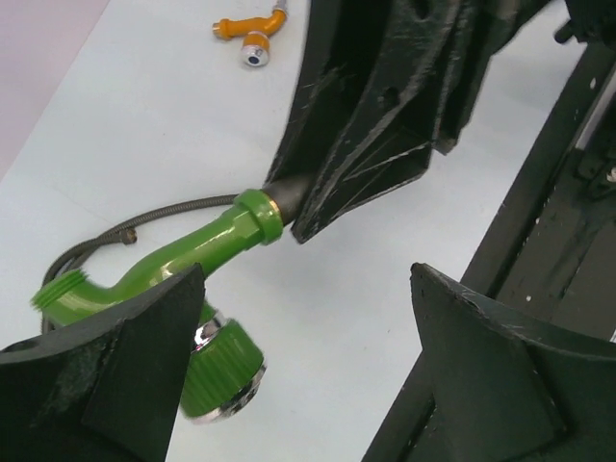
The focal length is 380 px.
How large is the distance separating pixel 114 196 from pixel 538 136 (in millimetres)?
589

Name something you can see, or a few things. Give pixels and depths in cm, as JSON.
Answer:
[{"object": "orange faucet", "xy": [252, 38], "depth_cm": 52.6}]

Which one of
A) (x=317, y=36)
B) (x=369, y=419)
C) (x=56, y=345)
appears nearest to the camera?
(x=56, y=345)

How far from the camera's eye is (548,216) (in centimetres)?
42.9

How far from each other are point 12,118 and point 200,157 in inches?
12.71

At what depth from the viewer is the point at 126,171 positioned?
56.9 cm

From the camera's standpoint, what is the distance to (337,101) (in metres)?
0.179

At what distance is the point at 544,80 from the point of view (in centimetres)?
45.9

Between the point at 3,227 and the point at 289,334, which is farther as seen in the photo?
the point at 3,227

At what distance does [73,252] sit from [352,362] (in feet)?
1.406

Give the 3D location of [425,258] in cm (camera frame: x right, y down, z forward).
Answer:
(13.8, 3.0, 45.4)

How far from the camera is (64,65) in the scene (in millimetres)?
617

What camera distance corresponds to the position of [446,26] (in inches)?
4.86

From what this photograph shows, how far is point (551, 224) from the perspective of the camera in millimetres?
426

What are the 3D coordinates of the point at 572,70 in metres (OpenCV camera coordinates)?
(0.319, -0.199, 0.455)

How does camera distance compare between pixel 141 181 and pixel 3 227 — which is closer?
pixel 141 181

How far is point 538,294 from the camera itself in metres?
0.417

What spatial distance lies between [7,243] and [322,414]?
1.833ft
